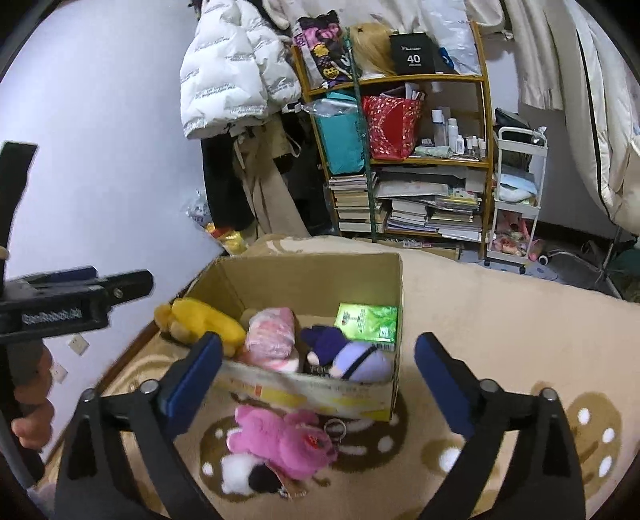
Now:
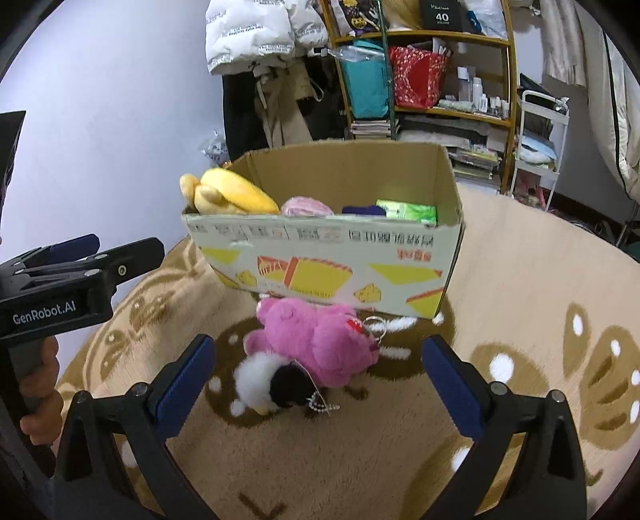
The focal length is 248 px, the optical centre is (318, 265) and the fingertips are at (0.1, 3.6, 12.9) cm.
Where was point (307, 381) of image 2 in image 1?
[276, 478]
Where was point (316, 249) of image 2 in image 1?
[274, 385]
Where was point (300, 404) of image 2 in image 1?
[272, 492]
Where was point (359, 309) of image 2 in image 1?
[321, 415]
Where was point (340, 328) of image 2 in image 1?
[299, 443]
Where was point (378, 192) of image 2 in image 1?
[341, 295]
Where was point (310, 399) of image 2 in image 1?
[280, 490]
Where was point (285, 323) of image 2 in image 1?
[257, 433]
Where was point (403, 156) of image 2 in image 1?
[363, 265]
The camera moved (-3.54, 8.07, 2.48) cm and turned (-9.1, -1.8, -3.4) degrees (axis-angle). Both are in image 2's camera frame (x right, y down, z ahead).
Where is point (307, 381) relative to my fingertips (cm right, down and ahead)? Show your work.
Same point in image 1: (276, 478)
Lens distortion: too large to triangulate
Depth ≈ 16.9 cm
Right of the camera ≈ -0.9 cm
Down from the camera ≈ 8.5 cm
Offset = (right, down, depth) - fingertips = (-0.9, 8.5, 16.9) - (0.1, 3.6, 12.9) = (-1.0, 4.9, 4.0) cm
Between the fingers? no
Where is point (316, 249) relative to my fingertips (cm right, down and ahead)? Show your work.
Same point in image 1: (274, 385)
Lens distortion: too large to triangulate
Depth ≈ 18.3 cm
Right of the camera = (x - centre x) * depth / focal length = (316 - 318) * 18.3 / 248 = -0.1 cm
Down from the camera = (y - centre y) * depth / focal length = (249 - 265) * 18.3 / 248 = -1.2 cm
Offset = (right, down, depth) - fingertips = (-0.1, -1.2, 18.3) - (0.1, 3.6, 12.9) = (-0.2, -4.8, 5.4) cm
Between the fingers? no
